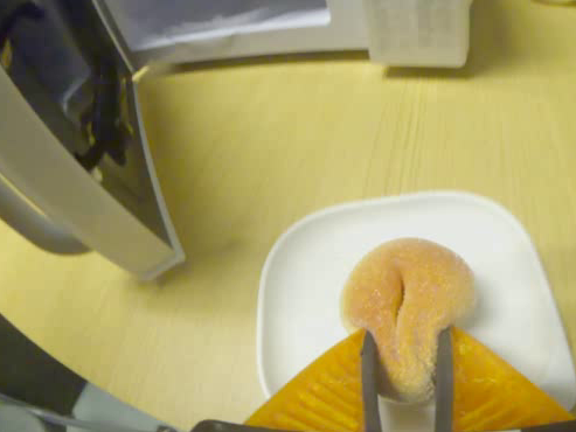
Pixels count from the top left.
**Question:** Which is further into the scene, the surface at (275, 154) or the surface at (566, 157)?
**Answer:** The surface at (275, 154)

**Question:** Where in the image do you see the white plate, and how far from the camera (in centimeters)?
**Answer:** (305, 297), 19.6 cm

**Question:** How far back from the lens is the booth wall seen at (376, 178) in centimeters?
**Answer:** I don't see any booth wall in this image.

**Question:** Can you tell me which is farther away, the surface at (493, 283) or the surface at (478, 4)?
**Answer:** The surface at (478, 4)

